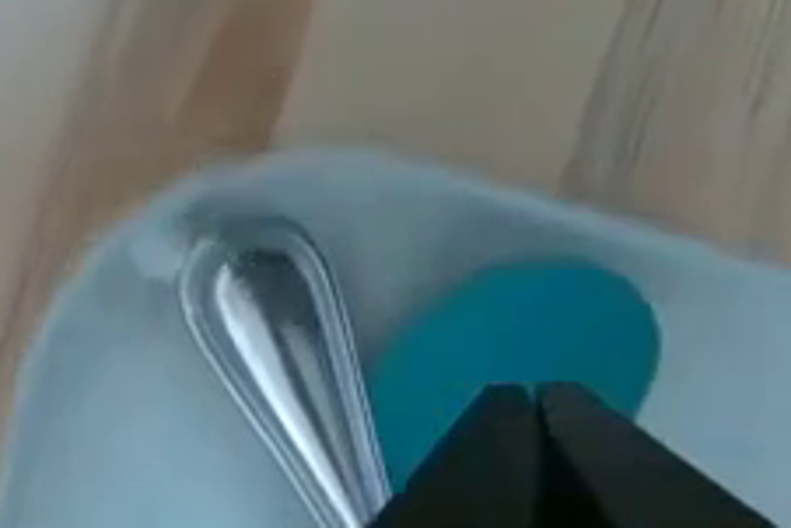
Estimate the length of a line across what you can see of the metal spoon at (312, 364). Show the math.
True size ≈ 1.9 cm
Endpoints: (241, 409), (351, 340)
Apparent size = √((351 − 241)² + (409 − 340)²) = 130 px
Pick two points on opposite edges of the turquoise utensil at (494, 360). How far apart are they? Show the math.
True size ≈ 4.7 cm
Endpoints: (371, 399), (652, 311)
Apparent size = √((652 − 371)² + (399 − 311)²) = 294 px
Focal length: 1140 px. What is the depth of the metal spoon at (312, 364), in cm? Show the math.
Distance from the camera = focal length × true size ÷ apparent size = 1140 × 1.9 ÷ 130 = 16.7 cm
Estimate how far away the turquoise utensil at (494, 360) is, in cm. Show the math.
Distance from the camera = focal length × true size ÷ apparent size = 1140 × 4.7 ÷ 294 = 18.2 cm
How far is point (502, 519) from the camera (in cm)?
7.5
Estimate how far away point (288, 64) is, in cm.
16.5
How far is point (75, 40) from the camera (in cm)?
15.9
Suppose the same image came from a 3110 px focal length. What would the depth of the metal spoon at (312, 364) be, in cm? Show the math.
Distance from the camera = focal length × true size ÷ apparent size = 3110 × 1.9 ÷ 130 = 45.5 cm
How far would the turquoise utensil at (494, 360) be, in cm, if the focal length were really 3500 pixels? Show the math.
Distance from the camera = focal length × true size ÷ apparent size = 3500 × 4.7 ÷ 294 = 56.0 cm
